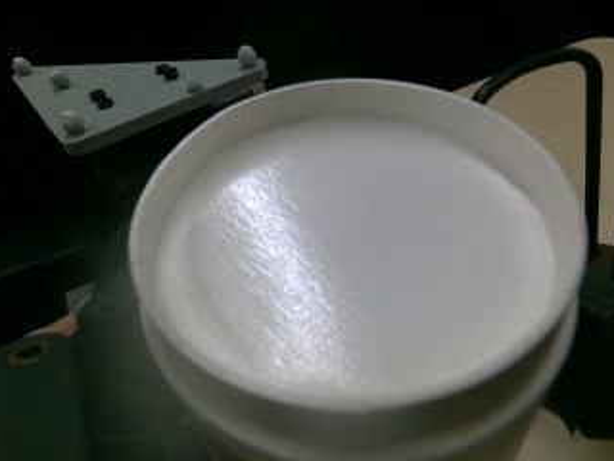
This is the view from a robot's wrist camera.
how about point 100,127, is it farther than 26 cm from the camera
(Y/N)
N

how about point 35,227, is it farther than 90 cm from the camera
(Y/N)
N

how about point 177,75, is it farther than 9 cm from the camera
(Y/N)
Y

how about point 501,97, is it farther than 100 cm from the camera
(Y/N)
N

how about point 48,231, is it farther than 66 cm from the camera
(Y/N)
N

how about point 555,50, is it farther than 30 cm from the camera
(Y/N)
N

